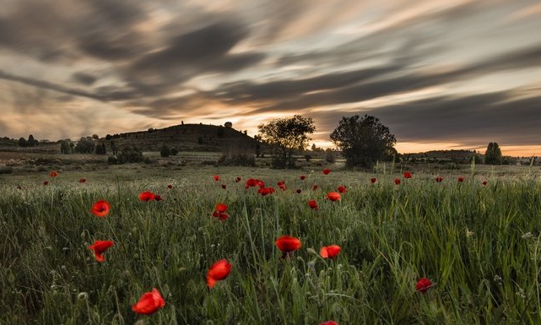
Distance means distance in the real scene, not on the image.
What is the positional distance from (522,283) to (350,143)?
170ft

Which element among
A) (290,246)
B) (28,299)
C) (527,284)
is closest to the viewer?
(290,246)

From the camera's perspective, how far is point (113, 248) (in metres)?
3.57

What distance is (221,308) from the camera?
2228mm

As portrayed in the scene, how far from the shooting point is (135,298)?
95.7 inches

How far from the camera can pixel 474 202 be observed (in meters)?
4.29

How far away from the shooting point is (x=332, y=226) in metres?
3.78

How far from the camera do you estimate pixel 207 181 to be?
1630 centimetres

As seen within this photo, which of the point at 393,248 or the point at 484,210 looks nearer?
the point at 393,248

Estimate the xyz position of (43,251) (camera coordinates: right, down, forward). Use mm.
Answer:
(-2462, 974, 3779)

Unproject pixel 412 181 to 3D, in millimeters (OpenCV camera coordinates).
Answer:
(3126, 435, 7674)

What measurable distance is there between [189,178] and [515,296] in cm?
2104

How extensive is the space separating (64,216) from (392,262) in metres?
4.80

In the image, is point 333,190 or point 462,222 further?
point 333,190

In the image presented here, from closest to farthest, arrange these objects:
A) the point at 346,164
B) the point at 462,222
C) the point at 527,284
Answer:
the point at 527,284, the point at 462,222, the point at 346,164

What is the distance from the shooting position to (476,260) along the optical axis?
2.82 metres

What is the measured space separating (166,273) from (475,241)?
101 inches

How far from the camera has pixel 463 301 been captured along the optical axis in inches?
89.1

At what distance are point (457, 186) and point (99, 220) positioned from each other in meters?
5.02

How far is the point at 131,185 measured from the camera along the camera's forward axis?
1107cm

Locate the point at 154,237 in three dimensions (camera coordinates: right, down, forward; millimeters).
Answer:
(-1283, 831, 3835)

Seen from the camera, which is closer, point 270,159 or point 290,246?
point 290,246

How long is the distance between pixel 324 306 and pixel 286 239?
1.74 feet
